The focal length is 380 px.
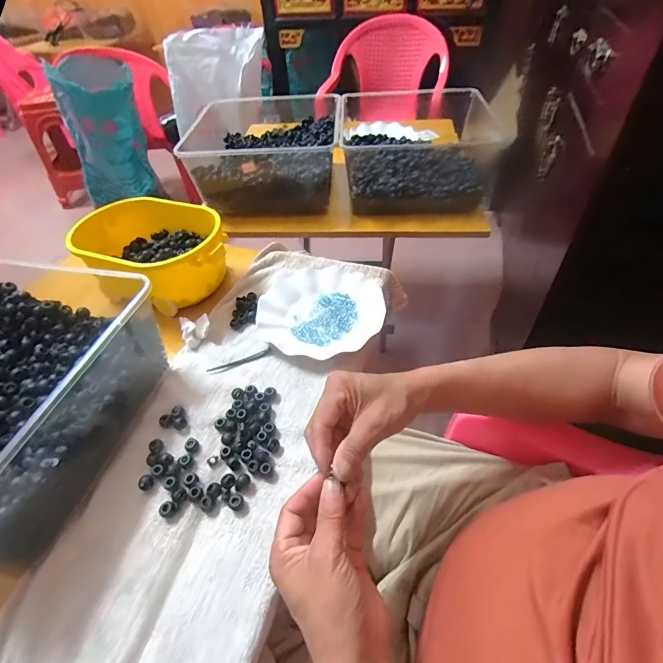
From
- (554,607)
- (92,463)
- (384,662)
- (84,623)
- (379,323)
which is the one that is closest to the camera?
(554,607)

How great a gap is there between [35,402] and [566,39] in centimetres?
134.6

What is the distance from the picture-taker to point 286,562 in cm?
30.2

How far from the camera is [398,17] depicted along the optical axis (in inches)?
57.16

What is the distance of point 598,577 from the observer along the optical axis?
0.247 meters

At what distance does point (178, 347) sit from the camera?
1.885 ft

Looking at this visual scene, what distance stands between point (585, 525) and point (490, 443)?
0.608 ft

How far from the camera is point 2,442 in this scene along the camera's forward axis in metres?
0.400

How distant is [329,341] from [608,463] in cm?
35.1

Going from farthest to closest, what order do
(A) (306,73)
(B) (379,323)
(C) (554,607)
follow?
1. (A) (306,73)
2. (B) (379,323)
3. (C) (554,607)

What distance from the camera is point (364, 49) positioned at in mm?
1509

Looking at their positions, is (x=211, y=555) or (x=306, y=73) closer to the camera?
(x=211, y=555)

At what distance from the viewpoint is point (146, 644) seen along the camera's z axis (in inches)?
12.86

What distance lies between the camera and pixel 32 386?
422mm

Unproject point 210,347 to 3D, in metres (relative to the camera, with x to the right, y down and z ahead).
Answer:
(-0.171, 0.023, 0.543)

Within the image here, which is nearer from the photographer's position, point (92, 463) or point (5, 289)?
point (92, 463)

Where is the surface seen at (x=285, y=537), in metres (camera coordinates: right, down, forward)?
(-0.038, 0.169, 0.315)

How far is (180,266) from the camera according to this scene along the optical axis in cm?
54.0

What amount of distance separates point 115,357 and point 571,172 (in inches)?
54.73

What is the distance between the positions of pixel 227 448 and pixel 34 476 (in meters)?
0.173

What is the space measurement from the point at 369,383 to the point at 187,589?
251mm

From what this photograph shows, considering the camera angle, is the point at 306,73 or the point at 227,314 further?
the point at 306,73

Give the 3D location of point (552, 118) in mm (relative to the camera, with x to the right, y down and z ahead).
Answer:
(582, -561, 1013)
